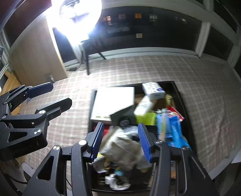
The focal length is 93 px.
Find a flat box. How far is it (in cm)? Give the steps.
Location: (114, 99)
Opposite edges: (93, 103), (133, 103)
Apparent size = 133 - 93 = 40 px
Physical size ≈ 12.3 cm
Distance from the camera = focal length * physical size / apparent size = 93 * 12.3 / 40 = 28.6 cm
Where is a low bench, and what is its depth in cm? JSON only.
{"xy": [176, 91], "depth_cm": 28.8}
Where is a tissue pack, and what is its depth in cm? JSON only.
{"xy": [153, 90], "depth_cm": 26.5}
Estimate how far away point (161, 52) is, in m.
0.501
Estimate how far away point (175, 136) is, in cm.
19.2
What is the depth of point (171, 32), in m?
0.408
